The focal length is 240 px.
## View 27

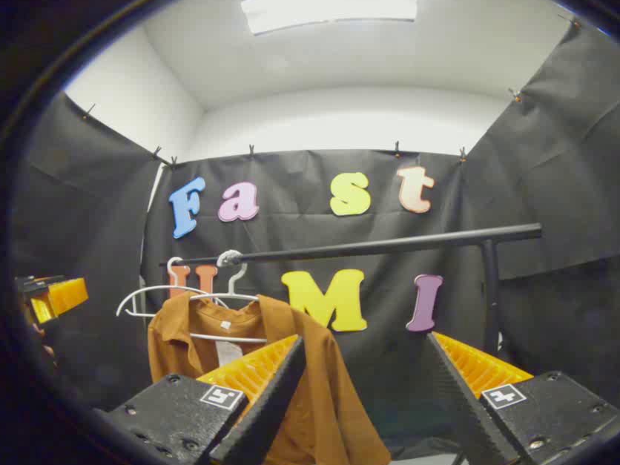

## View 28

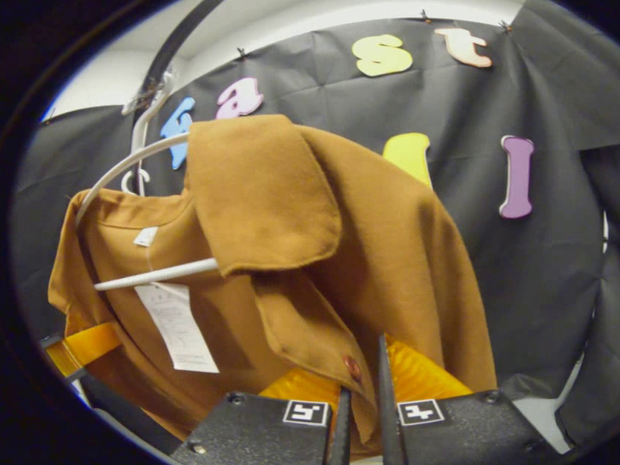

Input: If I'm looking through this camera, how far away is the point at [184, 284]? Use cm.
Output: 15.9
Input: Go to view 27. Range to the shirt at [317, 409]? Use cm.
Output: 33.0
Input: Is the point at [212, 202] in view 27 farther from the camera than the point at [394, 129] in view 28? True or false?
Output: True
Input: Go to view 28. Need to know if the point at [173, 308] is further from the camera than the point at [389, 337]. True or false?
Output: True
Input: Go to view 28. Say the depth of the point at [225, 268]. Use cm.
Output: 10.6
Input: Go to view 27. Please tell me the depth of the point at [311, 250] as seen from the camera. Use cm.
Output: 31.5
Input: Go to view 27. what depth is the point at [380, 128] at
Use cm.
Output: 172.9
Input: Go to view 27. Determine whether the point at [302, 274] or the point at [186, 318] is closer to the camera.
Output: point at [186, 318]
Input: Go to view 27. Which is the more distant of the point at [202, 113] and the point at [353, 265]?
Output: point at [202, 113]
